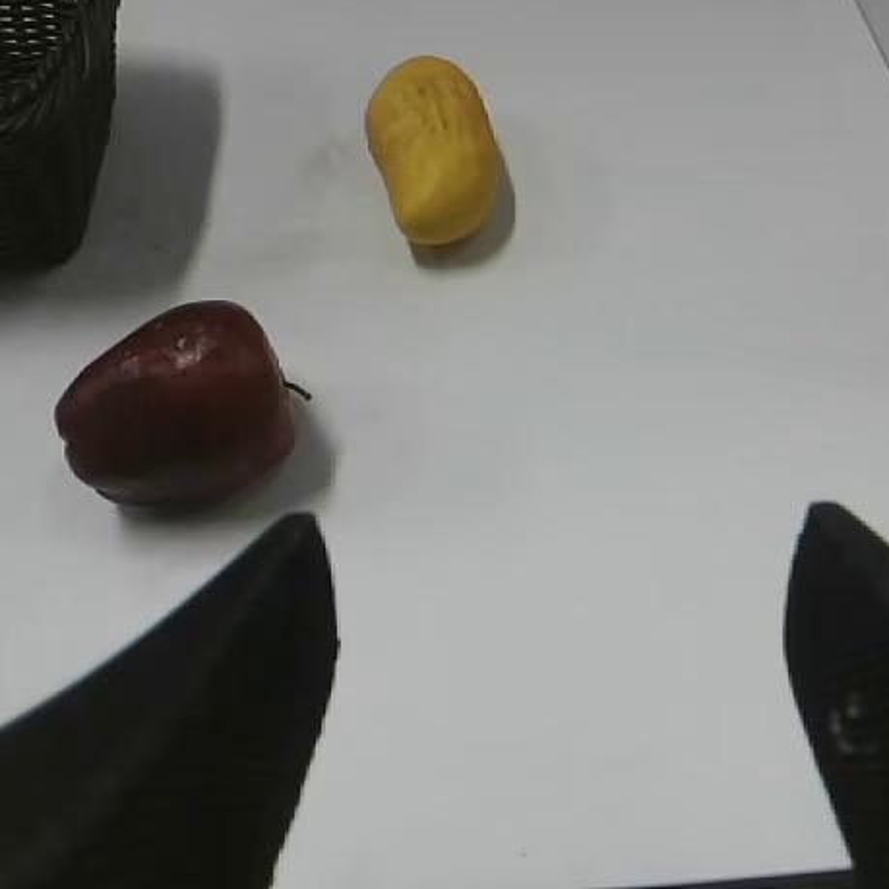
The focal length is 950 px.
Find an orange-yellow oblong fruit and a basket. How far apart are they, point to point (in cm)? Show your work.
Orange-yellow oblong fruit: at (432, 146), depth ≈ 44.1 cm
Basket: at (30, 113), depth ≈ 36.8 cm
Offset in the image plane ≈ 14.3 cm
Depth offset = 44.1 - 36.8 = 7.3 cm
Distance = √(offset in the image plane² + depth offset²) = √(14.3² + 7.3²) = 16.1 cm
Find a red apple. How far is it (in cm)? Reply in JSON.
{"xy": [173, 405], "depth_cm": 33.4}
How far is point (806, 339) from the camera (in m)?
0.43
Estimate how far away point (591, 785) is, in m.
0.31
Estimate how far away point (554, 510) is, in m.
0.38
